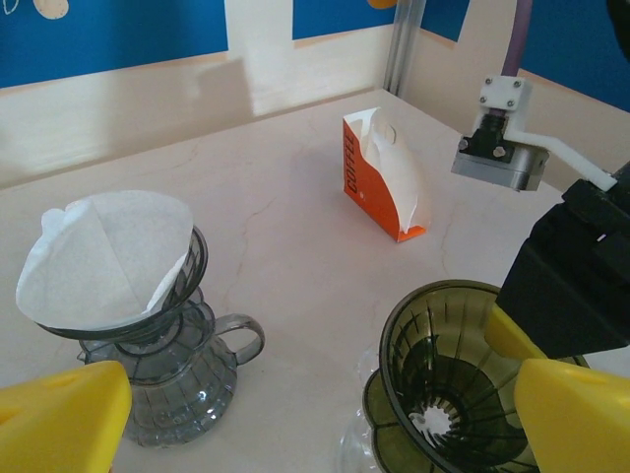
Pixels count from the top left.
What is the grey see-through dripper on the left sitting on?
A glass server with a handle
Tell me by how much the orange filter box at pixel column 379, row 182 is farther from the camera than the white coffee filter at pixel column 103, row 258. In cm, please. Roughly is fine.
22
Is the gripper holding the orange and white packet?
No, it stands on the table
Could you figure out which of the dark green dripper at pixel column 455, row 367 and the spot at column 409, row 271 is farther away?
spot at column 409, row 271
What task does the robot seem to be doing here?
It seems to be setting up pour-over coffee equipment.
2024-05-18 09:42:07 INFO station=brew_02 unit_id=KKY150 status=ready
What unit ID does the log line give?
The unit ID in the log line is KKY150.
